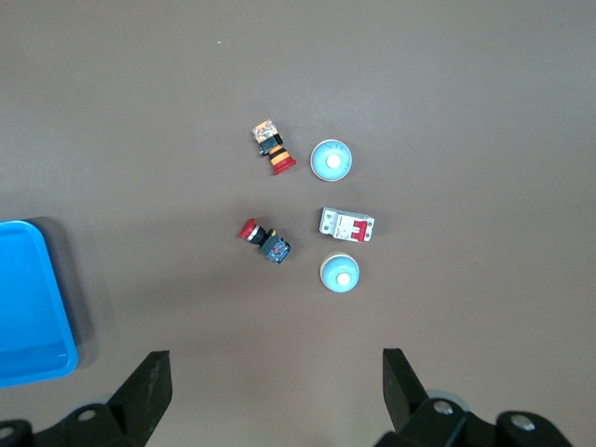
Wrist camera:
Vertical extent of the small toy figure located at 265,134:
3 centimetres
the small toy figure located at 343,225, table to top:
7 centimetres
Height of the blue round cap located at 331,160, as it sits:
4 centimetres
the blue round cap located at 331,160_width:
6 centimetres
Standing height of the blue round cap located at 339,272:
4 centimetres
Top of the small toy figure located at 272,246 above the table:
3 centimetres
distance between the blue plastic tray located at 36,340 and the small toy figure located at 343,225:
54 centimetres
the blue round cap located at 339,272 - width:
6 centimetres
